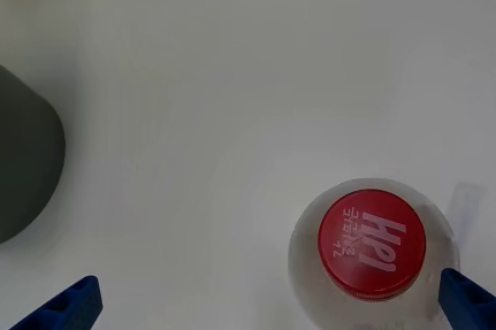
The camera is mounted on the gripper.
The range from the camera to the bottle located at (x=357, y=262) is 12.4 centimetres.
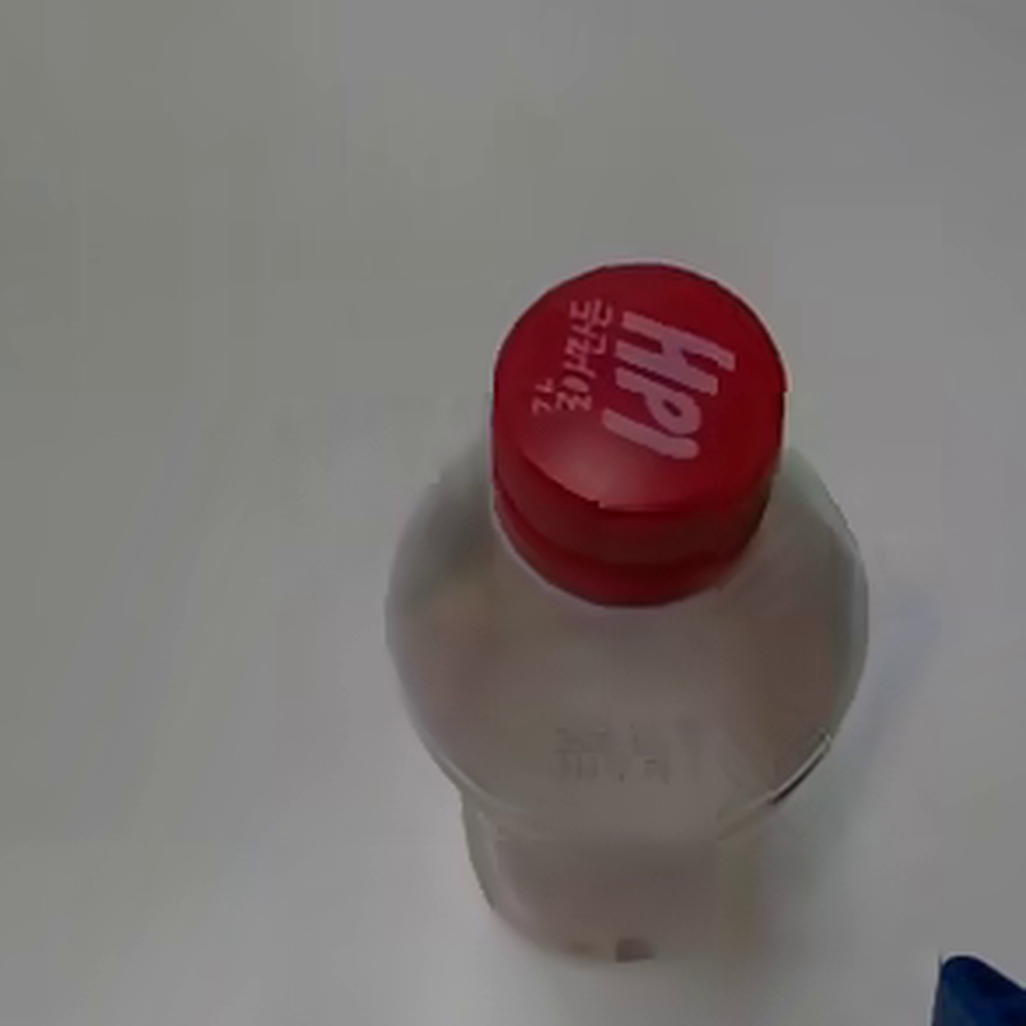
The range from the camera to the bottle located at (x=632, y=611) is 15.8 centimetres.
